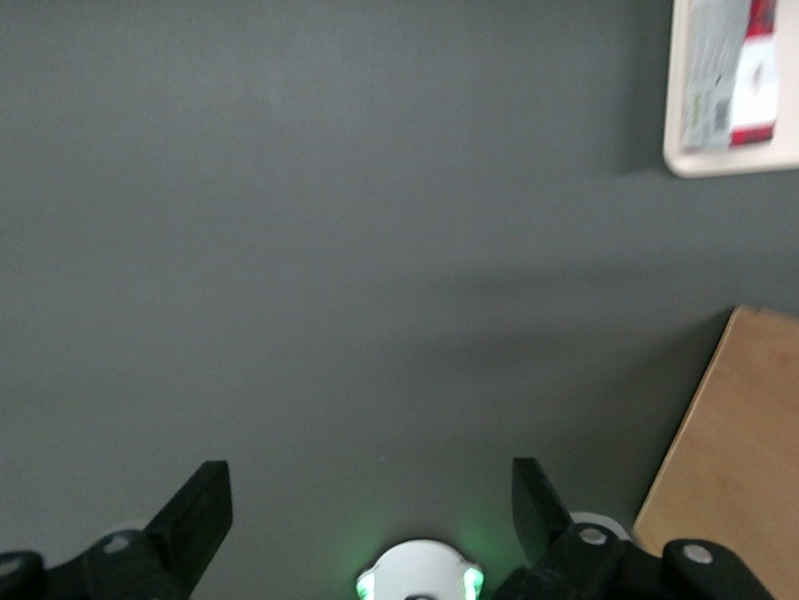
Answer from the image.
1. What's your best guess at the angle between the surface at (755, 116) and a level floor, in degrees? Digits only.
19
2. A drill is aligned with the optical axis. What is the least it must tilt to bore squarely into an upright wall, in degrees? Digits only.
73
